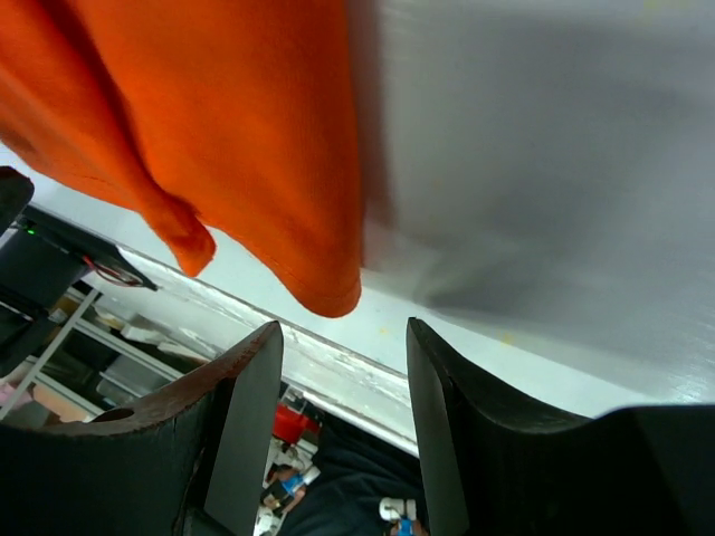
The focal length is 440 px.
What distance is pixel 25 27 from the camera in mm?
84

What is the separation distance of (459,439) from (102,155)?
0.343 feet

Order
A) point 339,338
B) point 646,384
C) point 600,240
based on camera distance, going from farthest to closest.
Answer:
1. point 339,338
2. point 646,384
3. point 600,240

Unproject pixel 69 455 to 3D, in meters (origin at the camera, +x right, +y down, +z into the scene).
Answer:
(-0.029, 0.019, 0.044)

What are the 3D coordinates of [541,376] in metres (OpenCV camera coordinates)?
(0.069, 0.040, 0.166)

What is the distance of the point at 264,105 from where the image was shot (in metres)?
0.08

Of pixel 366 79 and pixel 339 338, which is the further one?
pixel 339 338

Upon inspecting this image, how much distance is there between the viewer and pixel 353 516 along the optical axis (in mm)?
988

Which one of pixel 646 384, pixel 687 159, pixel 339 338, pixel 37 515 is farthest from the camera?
pixel 339 338

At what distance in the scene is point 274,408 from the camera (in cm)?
12.9

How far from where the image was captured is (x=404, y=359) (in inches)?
9.42

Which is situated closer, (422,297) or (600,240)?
(600,240)

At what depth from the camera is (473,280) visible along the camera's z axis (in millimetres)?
124

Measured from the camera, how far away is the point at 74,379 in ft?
7.36

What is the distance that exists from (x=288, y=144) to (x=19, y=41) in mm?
57

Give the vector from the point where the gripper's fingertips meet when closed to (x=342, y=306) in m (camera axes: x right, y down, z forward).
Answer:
(0.000, -0.008, -0.005)

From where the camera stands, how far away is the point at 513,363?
0.551ft

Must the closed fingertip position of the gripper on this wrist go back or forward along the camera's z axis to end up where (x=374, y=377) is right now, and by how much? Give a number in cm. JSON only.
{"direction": "forward", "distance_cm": 16.1}

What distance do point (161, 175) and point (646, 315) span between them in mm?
123

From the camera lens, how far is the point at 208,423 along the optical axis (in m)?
0.08

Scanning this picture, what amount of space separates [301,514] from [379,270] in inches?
42.38

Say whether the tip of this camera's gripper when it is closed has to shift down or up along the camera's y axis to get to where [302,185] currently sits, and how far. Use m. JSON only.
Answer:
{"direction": "up", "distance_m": 0.037}

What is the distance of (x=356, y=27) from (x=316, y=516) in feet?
3.74

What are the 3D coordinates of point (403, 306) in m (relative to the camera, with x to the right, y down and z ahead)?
(0.017, 0.013, 0.167)

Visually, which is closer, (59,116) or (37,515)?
(37,515)

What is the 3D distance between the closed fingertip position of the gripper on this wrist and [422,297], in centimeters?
2.9

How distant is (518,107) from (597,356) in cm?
9.3
